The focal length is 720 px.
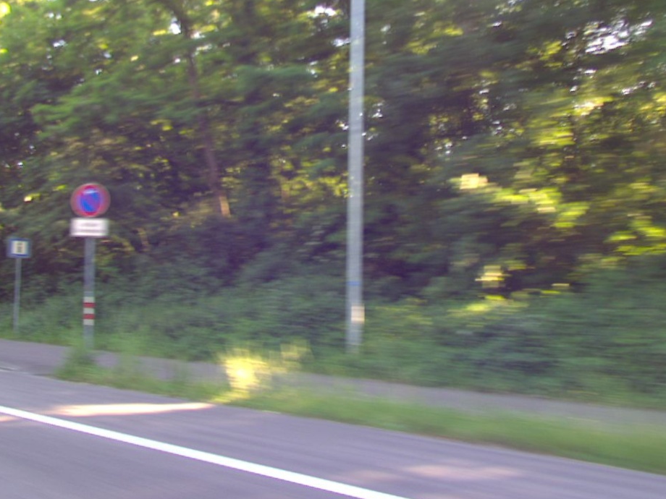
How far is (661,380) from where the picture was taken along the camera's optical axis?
36.9ft

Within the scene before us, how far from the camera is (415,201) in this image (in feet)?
59.6

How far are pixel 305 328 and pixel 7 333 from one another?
12059 mm

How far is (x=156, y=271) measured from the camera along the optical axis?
20376 millimetres

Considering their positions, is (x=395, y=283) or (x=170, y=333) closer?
(x=170, y=333)

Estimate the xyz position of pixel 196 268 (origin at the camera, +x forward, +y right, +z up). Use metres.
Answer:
(19.95, -3.84, -0.53)

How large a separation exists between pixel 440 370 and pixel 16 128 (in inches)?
657

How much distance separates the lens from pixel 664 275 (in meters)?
13.0

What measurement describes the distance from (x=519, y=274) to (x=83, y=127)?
40.0ft

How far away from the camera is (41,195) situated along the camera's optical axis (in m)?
22.0

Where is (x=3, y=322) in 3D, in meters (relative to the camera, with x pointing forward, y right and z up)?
(22.69, -10.74, -2.31)

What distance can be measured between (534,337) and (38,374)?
900 cm

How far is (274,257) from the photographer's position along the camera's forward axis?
1757 cm

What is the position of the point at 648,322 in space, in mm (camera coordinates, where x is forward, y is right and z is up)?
(11642, 4867, -1106)

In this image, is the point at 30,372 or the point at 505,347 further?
the point at 30,372

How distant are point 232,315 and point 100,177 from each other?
21.7 feet

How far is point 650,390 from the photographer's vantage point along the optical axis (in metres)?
11.3

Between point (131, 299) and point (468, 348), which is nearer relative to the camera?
point (468, 348)

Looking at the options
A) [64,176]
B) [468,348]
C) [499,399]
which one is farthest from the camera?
[64,176]

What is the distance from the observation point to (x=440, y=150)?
57.4 feet

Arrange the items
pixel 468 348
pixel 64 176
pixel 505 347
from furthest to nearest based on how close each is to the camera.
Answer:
pixel 64 176 → pixel 468 348 → pixel 505 347

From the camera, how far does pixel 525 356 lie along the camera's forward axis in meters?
11.8

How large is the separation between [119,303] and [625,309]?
12956 mm
